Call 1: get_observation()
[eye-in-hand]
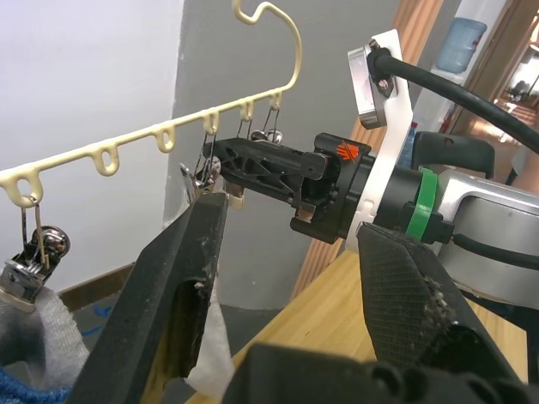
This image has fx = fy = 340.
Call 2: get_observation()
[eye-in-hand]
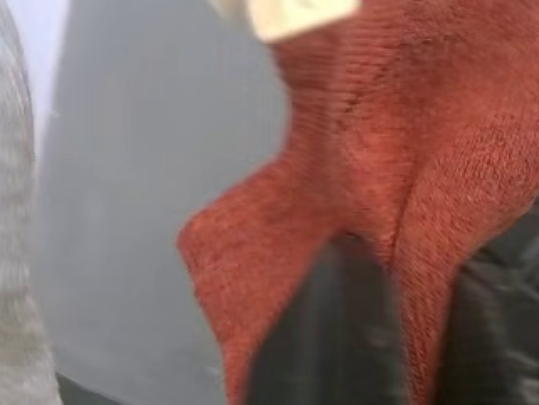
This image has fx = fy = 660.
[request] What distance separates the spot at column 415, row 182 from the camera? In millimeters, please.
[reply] 87 mm
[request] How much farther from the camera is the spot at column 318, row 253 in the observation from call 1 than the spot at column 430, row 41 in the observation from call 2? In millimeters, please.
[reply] 503 mm
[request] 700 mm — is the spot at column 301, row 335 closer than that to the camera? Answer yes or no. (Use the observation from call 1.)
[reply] Yes
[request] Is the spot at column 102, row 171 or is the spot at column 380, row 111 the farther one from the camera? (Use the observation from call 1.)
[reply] The spot at column 380, row 111
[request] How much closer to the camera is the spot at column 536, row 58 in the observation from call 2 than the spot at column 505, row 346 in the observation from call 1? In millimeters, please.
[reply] 280 mm
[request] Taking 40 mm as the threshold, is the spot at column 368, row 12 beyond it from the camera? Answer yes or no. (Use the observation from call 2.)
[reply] Yes
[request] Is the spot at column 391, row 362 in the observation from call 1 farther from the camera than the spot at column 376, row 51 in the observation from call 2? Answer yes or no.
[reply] No
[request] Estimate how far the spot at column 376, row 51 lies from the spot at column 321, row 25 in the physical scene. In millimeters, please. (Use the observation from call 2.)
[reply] 10 mm
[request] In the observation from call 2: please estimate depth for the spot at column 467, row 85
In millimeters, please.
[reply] 91 mm
